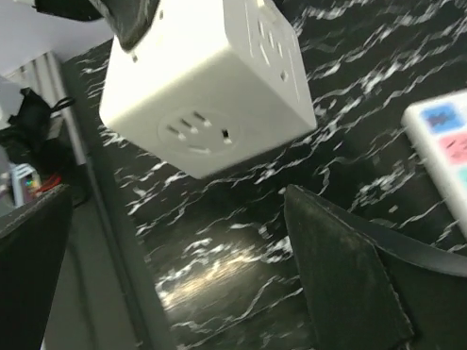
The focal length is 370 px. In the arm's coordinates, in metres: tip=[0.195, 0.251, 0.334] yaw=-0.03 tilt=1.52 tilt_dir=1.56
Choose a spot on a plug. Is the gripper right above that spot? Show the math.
Plug: at (208, 93)
Going straight down, the gripper lands at: (260, 334)
Error right in the image ≈ 0.023 m (measured in the arm's xy plane; from this camera angle, the point appears left of the landing spot)
Error up in the image ≈ 0.012 m
Image right, in the arm's axes = (cos(yaw), sin(yaw)) = (cos(-0.03), sin(-0.03)) = (1.000, -0.030)
Image up, in the arm's axes = (-sin(yaw), cos(yaw)) = (0.030, 1.000)
Move = error right * image right + error up * image up = 0.023 * (1.000, -0.030) + 0.012 * (0.030, 1.000) = (0.023, 0.011) m
Target = tip + move = (0.195, 0.251) + (0.023, 0.011) = (0.218, 0.262) m
Distance to move = sqrt(0.023^2 + 0.011^2) = 0.025 m
Lined up (within 0.02 m)? 0.025 >= 0.02, so no
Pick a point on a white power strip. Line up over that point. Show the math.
White power strip: at (443, 124)
Going straight down, the gripper lands at: (260, 334)
Error right in the image ≈ 0.243 m
Error up in the image ≈ 0.200 m
Image right, in the arm's axes = (cos(yaw), sin(yaw)) = (cos(-0.03), sin(-0.03)) = (1.000, -0.030)
Image up, in the arm's axes = (-sin(yaw), cos(yaw)) = (0.030, 1.000)
Move = error right * image right + error up * image up = 0.243 * (1.000, -0.030) + 0.200 * (0.030, 1.000) = (0.249, 0.193) m
Target = tip + move = (0.195, 0.251) + (0.249, 0.193) = (0.444, 0.444) m
Distance to move = sqrt(0.249^2 + 0.193^2) = 0.315 m
Lined up before the move (within 0.02 m)? 0.315 >= 0.02, so no
